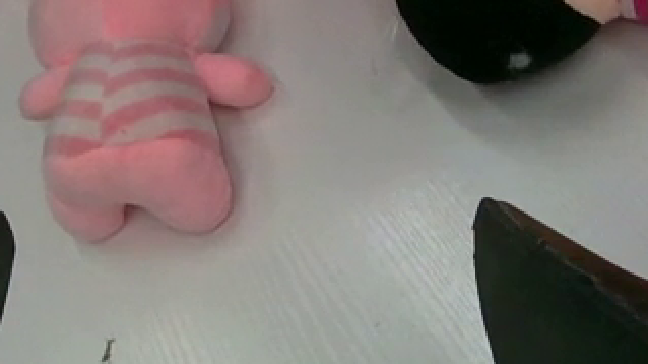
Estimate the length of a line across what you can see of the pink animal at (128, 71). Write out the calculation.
Real span ≈ 11.2 cm
Edge pixels: (22, 104), (218, 45)
Span in the image = √((218 - 22)² + (104 - 45)²) = 205 px
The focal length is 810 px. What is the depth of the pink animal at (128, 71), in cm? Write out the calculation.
Distance = focal length × real span / span in the image = 810 × 11.2 / 205 = 44.3 cm
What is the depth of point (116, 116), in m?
0.376
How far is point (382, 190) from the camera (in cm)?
38.6
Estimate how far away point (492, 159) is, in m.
0.374
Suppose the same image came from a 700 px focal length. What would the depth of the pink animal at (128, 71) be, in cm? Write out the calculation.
Distance = focal length × real span / span in the image = 700 × 11.2 / 205 = 38.2 cm
